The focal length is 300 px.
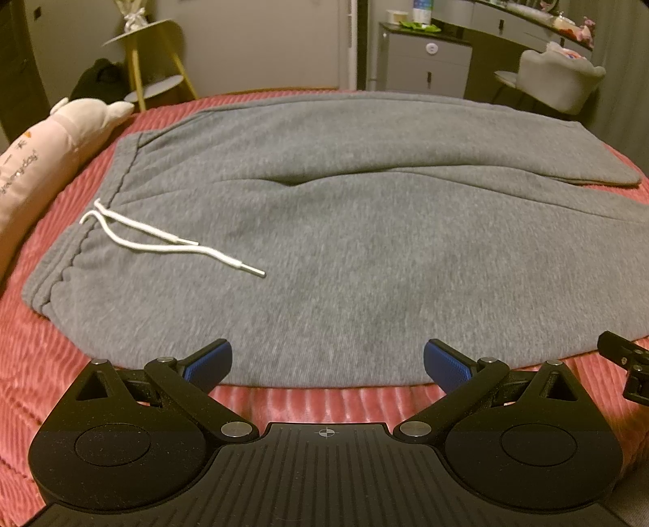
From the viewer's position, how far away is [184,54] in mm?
1367

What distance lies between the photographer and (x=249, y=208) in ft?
0.93

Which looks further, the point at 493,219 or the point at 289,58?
the point at 289,58

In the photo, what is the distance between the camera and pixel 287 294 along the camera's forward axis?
243 millimetres

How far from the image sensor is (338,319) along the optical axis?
0.754 ft

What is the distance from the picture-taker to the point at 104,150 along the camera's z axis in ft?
1.41

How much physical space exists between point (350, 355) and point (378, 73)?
1.50 meters

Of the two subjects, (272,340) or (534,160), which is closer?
(272,340)

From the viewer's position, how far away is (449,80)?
114.8cm

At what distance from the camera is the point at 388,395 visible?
0.661 feet

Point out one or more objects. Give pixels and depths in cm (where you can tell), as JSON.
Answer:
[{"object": "red bedspread", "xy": [49, 357]}, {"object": "pink plush pillow", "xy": [45, 150]}, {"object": "white drawstring", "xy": [162, 239], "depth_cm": 27.5}]

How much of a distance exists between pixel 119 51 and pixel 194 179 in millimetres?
1982

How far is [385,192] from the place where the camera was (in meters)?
0.30

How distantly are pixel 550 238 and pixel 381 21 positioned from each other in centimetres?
157.0

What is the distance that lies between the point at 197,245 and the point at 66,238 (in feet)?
0.66

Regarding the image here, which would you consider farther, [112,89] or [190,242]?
[112,89]

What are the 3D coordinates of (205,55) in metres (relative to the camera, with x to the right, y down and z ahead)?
(-0.738, -1.315, 1.396)

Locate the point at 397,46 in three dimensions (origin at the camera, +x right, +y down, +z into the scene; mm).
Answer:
(307, -994, 1045)
